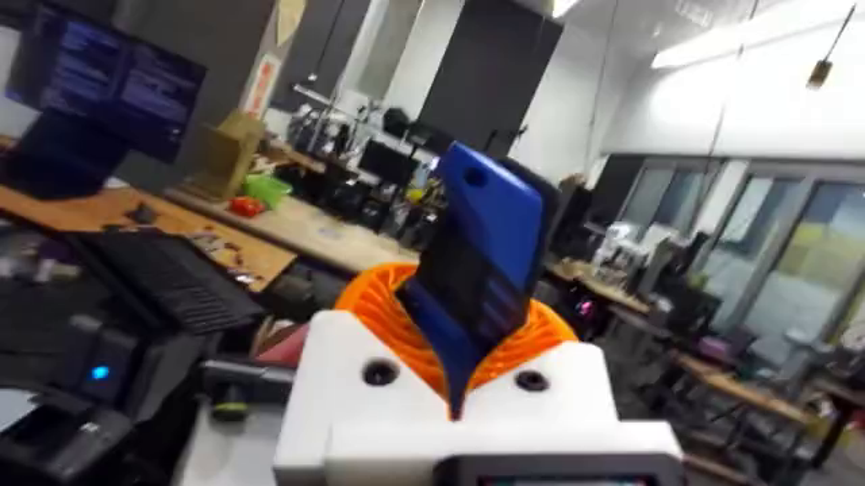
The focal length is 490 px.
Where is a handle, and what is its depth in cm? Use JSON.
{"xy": [480, 242], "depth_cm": 16.7}
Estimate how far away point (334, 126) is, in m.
4.93
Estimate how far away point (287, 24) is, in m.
2.76
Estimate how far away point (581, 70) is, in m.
6.34
